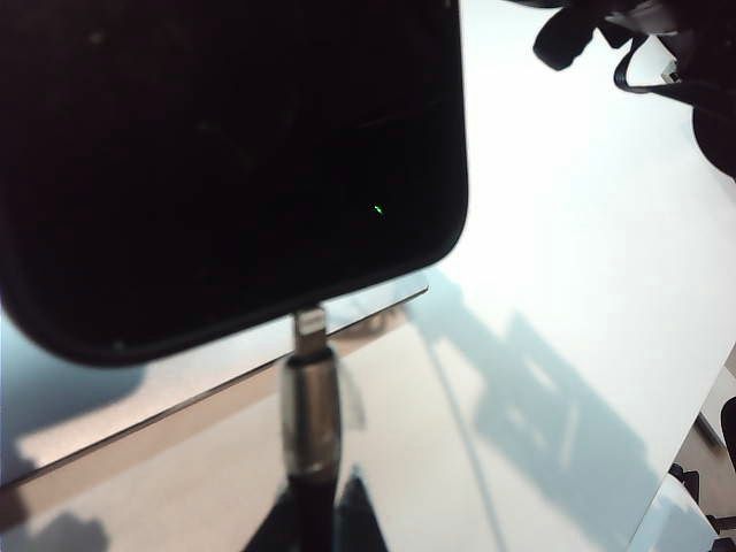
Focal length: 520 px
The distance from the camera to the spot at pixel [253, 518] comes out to 20.2 cm.
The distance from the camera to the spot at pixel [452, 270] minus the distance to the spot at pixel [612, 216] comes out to -19.0 cm.
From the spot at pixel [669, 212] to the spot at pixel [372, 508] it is 57.3 cm.
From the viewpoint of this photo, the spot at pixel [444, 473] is 26.3 cm away.
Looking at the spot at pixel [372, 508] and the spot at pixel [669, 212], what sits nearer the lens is the spot at pixel [372, 508].
